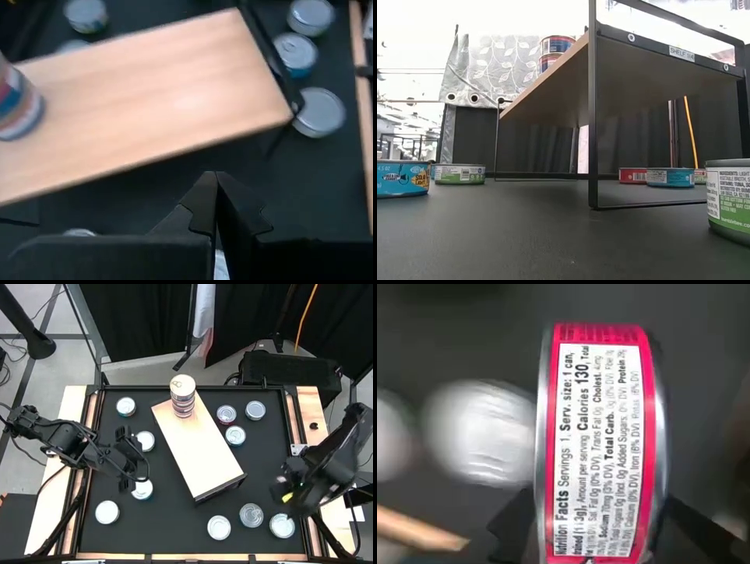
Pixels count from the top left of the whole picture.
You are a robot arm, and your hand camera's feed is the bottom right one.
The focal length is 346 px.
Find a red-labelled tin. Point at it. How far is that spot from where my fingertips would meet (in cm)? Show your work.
Where the fingertips would meet: pixel (605, 502), depth ≈ 10.9 cm
Red-labelled tin: pixel (595, 442), depth ≈ 8.2 cm
Forward = object depth - fingertip depth = 8.2 - 10.9 = -2.7 cm
Right of the fingertips ≈ -0.5 cm
Down from the fingertips ≈ -1.9 cm
Distance = √(forward² + right² + down²) = √((-2.7)² + (-0.5)² + (-1.9)²) = 3.3 cm
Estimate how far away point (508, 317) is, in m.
0.285
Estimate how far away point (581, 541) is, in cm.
8.8
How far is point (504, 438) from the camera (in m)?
0.285
